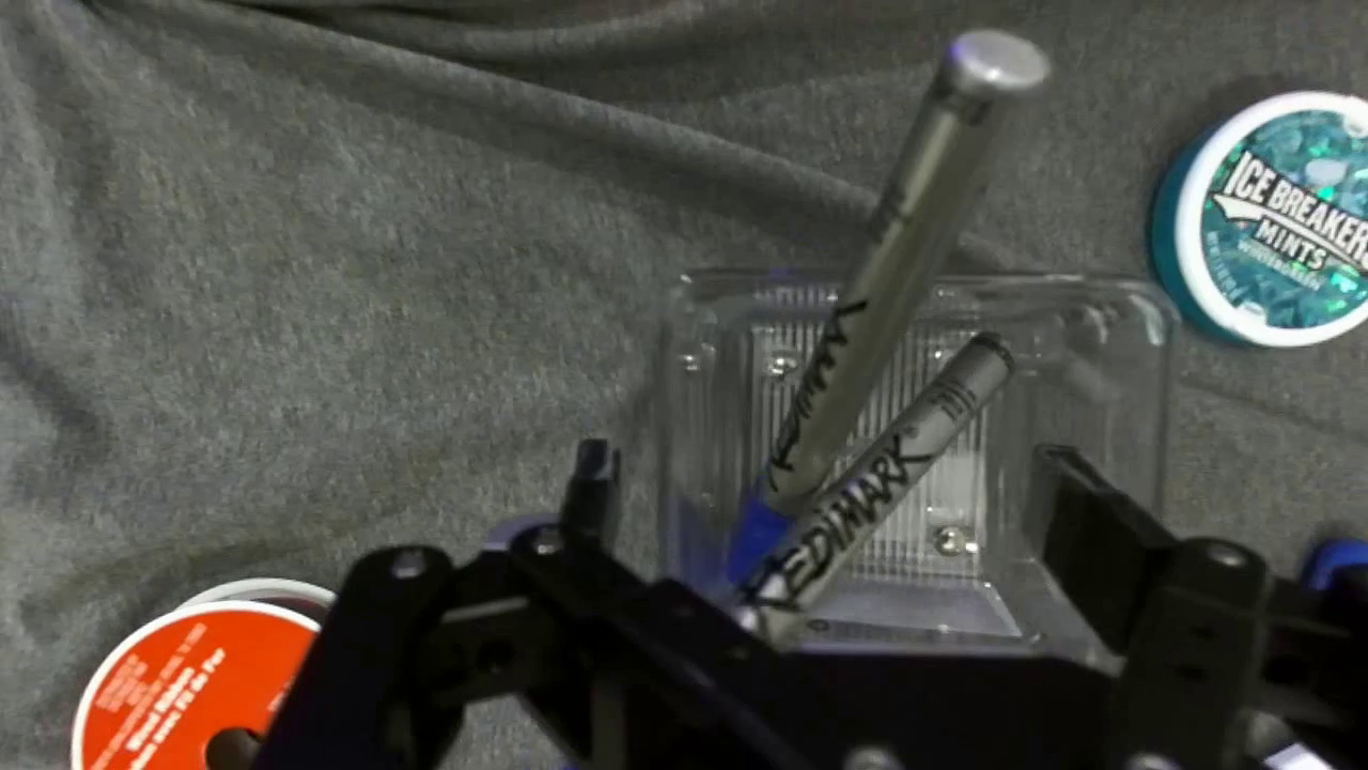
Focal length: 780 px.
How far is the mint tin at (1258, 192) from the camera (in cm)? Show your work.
Real span ~ 7.6 cm
Opposite edges: (1258, 102), (1258, 345)
Span in pixels = 345 - 102 = 243 px
Distance from the camera = focal length * real span / span in pixels = 780 * 7.6 / 243 = 24.4 cm
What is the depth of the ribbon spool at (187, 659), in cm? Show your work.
Real span ~ 4.2 cm
Opposite edges: (160, 617), (231, 726)
Span in pixels = sqrt((231 - 160)**2 + (726 - 617)**2) = 130 px
Distance from the camera = focal length * real span / span in pixels = 780 * 4.2 / 130 = 25.2 cm
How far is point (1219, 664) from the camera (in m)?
0.086
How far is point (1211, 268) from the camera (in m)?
0.247
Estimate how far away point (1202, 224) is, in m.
0.245
